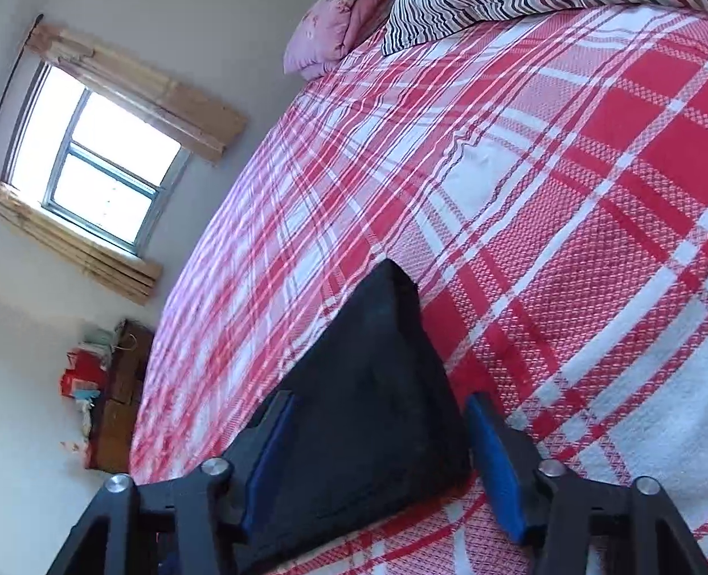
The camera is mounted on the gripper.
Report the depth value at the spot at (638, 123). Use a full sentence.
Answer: The spot at (638, 123) is at a depth of 91 millimeters.
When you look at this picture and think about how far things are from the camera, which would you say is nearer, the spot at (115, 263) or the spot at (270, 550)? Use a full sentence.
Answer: Of the spot at (115, 263) and the spot at (270, 550), the camera is closer to the spot at (270, 550).
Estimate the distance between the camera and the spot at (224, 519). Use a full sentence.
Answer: Looking through the camera, the spot at (224, 519) is about 60 millimeters away.
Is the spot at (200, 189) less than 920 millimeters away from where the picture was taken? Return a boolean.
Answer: false
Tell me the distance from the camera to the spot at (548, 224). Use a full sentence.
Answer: From the viewpoint of this photo, the spot at (548, 224) is 118 millimeters away.
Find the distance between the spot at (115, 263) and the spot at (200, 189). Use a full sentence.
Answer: The direct distance between the spot at (115, 263) and the spot at (200, 189) works out to 896 millimeters.
